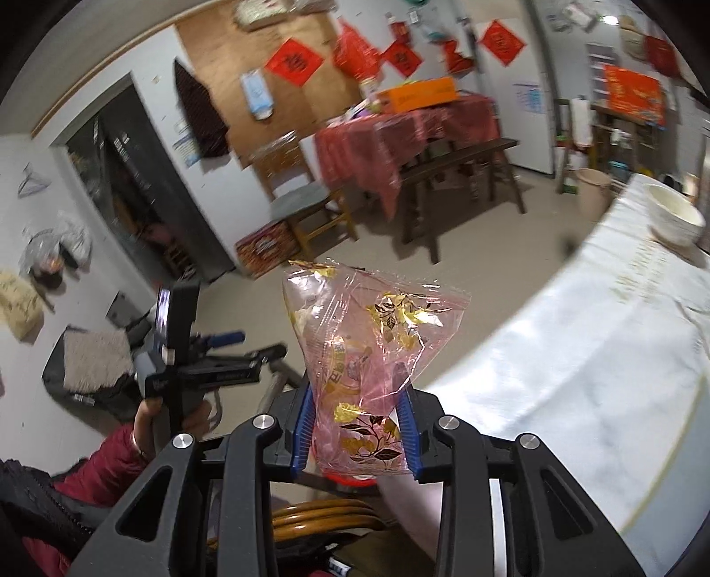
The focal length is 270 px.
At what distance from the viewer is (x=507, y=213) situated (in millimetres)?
1555

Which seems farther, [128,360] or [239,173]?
[239,173]

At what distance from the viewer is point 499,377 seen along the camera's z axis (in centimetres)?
19.4

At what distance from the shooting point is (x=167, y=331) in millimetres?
206

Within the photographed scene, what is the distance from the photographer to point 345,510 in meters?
0.260

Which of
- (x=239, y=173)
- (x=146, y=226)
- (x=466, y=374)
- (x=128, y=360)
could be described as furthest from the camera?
(x=146, y=226)

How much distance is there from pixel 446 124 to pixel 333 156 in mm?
717

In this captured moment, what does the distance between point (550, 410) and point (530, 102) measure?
2416mm

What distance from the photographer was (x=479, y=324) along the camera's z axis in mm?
1067

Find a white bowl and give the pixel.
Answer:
(675, 220)

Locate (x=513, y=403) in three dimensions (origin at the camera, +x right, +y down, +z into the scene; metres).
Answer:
(0.119, 0.078, 0.174)

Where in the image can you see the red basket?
[351, 480]

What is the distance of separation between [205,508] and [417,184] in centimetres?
140.1

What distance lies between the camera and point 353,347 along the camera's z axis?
0.106m

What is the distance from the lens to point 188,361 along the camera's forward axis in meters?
0.225

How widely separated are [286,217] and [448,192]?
1309mm

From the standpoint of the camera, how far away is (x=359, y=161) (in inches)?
52.10

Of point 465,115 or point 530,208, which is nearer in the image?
point 465,115

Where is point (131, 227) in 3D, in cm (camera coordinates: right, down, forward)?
(-232.8, -77.4, 201.9)
